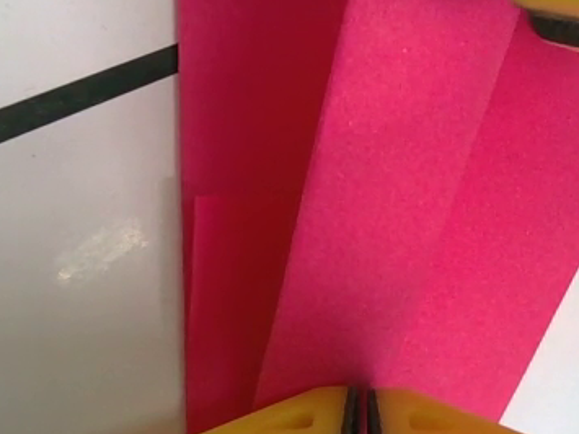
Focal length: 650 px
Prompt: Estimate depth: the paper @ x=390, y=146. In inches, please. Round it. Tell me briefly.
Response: The estimated depth of the paper @ x=390, y=146 from the camera is 3 in.

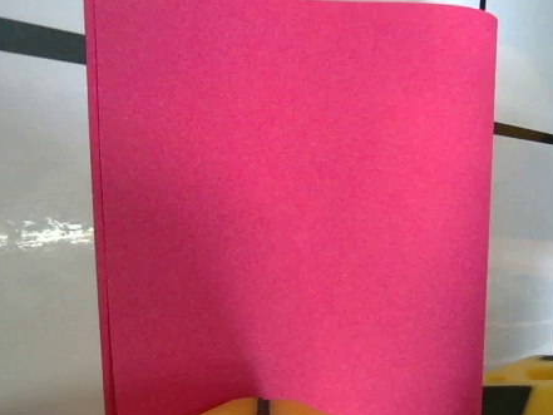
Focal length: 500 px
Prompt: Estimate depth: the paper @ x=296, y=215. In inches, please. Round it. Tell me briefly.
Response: The estimated depth of the paper @ x=296, y=215 from the camera is 4 in.

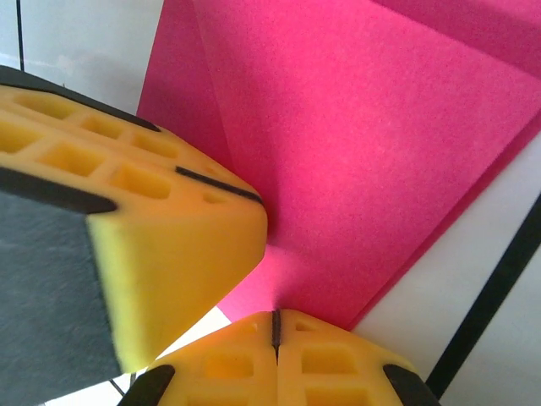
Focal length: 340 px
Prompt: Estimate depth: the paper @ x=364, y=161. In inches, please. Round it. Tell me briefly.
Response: The estimated depth of the paper @ x=364, y=161 from the camera is 3 in.

